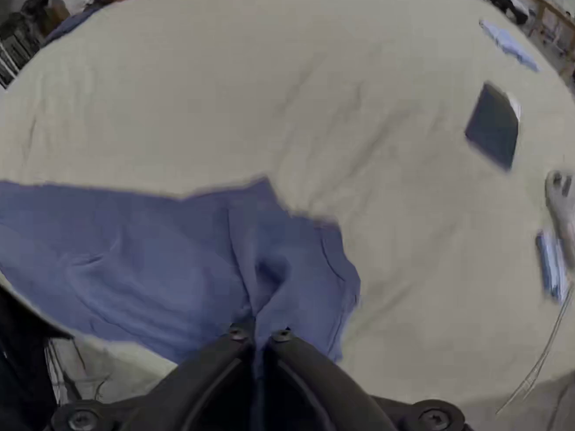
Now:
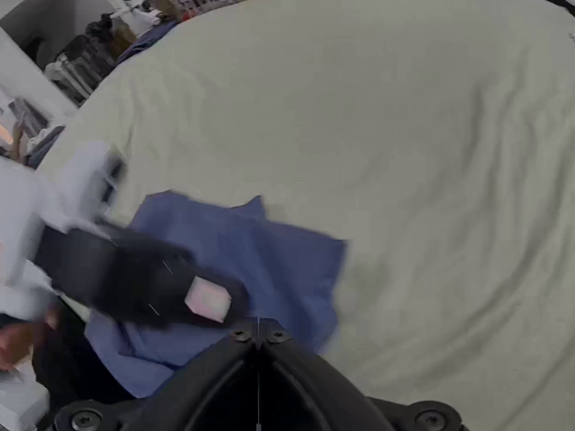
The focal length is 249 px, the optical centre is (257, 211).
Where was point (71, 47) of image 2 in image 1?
[6, 25]
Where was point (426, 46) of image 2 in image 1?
[276, 32]
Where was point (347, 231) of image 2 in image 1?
[145, 187]
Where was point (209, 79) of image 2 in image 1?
[96, 71]
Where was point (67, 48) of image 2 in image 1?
[1, 27]
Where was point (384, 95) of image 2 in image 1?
[210, 79]
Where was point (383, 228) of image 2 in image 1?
[169, 184]
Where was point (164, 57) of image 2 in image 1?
[74, 46]
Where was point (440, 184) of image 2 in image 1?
[223, 148]
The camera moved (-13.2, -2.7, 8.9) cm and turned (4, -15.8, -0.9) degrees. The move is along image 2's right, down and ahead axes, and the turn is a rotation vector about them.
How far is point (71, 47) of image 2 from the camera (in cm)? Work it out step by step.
In image 1: (6, 25)
Lens distortion: too large to triangulate
Depth ≈ 293.7 cm
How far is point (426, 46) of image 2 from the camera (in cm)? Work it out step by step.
In image 1: (276, 32)
Lens distortion: too large to triangulate
Depth ≈ 28.2 cm
